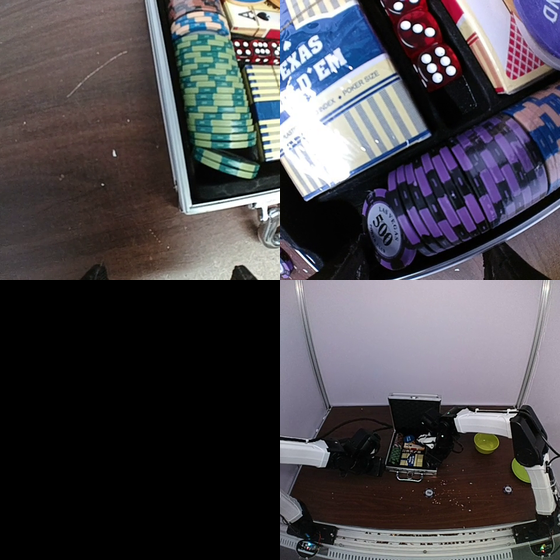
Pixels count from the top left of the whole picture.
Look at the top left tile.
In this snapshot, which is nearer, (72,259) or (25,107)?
(72,259)

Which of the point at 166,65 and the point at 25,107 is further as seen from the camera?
the point at 25,107

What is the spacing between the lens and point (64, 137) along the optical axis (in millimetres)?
162

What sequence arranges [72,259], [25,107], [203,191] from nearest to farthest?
[203,191], [72,259], [25,107]

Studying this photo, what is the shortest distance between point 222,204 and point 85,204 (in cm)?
8.7

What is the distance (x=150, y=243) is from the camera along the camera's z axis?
14.6 centimetres

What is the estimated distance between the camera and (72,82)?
171 millimetres

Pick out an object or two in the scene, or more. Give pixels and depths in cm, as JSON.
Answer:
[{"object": "red dice", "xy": [275, 50], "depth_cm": 15.3}, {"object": "silver case", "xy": [164, 104], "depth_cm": 14.1}]

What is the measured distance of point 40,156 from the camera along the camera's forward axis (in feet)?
0.525

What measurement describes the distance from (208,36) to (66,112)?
0.107 metres

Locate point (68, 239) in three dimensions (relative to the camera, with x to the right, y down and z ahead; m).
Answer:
(-0.049, 0.065, 0.147)

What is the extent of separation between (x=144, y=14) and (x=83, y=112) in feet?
0.316

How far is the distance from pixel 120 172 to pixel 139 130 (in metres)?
0.030

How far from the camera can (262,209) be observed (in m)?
0.121

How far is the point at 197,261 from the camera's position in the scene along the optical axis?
0.467 feet

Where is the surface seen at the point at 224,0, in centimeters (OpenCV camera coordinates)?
(6.2, -10.8, 15.7)

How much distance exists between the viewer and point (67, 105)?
167 millimetres

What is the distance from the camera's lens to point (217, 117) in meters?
0.120
